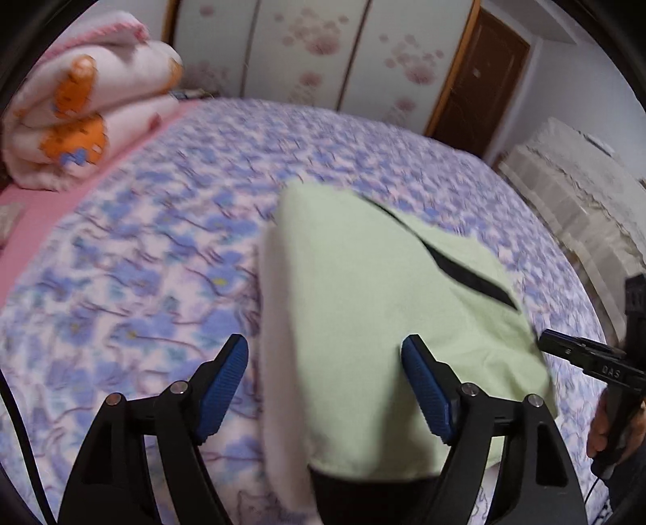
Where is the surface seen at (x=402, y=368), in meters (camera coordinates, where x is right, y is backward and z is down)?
(0.041, -0.116, 0.048)

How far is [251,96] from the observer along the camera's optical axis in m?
1.408

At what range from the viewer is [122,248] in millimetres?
267

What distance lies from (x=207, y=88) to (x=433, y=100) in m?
1.690

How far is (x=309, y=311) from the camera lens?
0.455ft

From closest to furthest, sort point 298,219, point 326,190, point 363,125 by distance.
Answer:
point 298,219, point 326,190, point 363,125

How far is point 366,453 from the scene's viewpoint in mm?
88

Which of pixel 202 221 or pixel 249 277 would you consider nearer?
pixel 249 277

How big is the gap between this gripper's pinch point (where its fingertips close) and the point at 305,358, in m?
0.015

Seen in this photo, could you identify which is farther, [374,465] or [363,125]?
[363,125]

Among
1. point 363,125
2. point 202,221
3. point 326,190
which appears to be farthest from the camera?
point 363,125

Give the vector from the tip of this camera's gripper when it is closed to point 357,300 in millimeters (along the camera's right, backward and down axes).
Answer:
(22, -18, -19)

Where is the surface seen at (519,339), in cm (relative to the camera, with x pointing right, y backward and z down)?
(20.5, -19.2, 6.7)

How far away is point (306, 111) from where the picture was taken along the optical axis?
2.942ft

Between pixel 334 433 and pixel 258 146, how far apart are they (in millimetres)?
651

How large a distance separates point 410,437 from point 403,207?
46.1 centimetres

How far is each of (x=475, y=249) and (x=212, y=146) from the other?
0.617 m

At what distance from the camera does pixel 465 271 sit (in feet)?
0.811

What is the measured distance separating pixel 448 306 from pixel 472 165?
111.7cm

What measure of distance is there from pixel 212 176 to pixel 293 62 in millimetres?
1473

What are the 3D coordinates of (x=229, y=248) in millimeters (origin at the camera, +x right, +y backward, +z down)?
(-123, -314, -33)

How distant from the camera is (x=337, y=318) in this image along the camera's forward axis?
137 mm

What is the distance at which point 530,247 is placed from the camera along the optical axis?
55.1cm

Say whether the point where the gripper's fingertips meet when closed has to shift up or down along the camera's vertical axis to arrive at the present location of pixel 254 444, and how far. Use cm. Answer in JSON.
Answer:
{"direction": "down", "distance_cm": 11.7}

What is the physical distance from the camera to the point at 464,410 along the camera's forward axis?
0.203 ft

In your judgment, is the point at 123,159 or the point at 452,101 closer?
the point at 123,159

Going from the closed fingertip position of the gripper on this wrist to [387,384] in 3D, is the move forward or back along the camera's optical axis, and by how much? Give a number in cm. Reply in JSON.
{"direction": "back", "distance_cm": 2.0}
